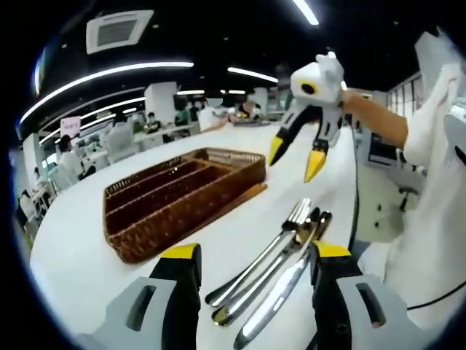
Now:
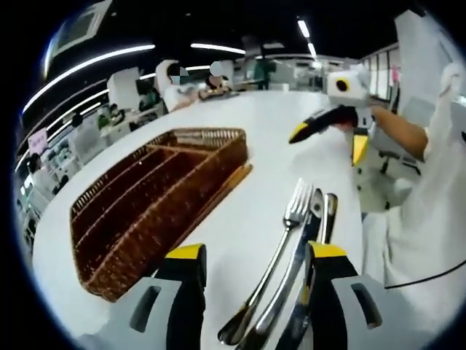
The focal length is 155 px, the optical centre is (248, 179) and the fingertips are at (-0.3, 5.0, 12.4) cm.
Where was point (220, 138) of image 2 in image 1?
[244, 161]
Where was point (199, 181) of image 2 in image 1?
[222, 188]
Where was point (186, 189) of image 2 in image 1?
[211, 192]
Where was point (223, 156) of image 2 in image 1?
[245, 173]
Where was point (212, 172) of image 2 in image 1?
[234, 183]
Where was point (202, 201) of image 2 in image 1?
[222, 203]
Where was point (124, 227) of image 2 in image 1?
[156, 208]
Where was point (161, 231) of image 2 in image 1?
[185, 218]
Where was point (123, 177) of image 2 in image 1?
[160, 176]
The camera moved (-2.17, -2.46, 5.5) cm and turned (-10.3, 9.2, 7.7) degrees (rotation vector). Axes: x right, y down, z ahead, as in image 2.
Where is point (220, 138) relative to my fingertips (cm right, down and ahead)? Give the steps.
In image 1: (244, 161)
Lens distortion: small
Without the rotation = (244, 161) rotated by (10.3, -9.2, -7.7) degrees = (214, 134)
Shift in x = 214 - 220 = -6 px, too small to triangulate
Depth by eye ≈ 32.6 cm
Right of the camera ≈ -6.2 cm
Down from the camera ≈ -8.9 cm
From the fingertips = (right, down, depth) - fingertips = (-6.2, -8.9, 32.6) - (-0.3, 5.0, 12.4) = (-5.9, -13.9, 20.2) cm
If I closed now, would that point be between the fingertips? no
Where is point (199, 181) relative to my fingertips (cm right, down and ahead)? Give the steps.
In image 1: (222, 188)
Lens distortion: small
Without the rotation = (222, 188) rotated by (10.3, -9.2, -7.7) degrees = (195, 165)
Shift in y = 165 - 181 = -16 px
Pixels from centre = 165 - 179 = -14 px
Depth = (focal length × move down - pixels from centre × move ahead) / shift = (155 × (-2.46) - (-14) × 5.5) / (-16) = (-381.3 - (-77)) / (-16) = -304.3 / (-16) = 19.0 cm
Right of the camera ≈ -6.2 cm
Down from the camera ≈ 0.2 cm
From the fingertips = (right, down, depth) - fingertips = (-6.2, 0.2, 19.0) - (-0.3, 5.0, 12.4) = (-5.9, -4.8, 6.6) cm
If I closed now, would that point be between the fingertips? no
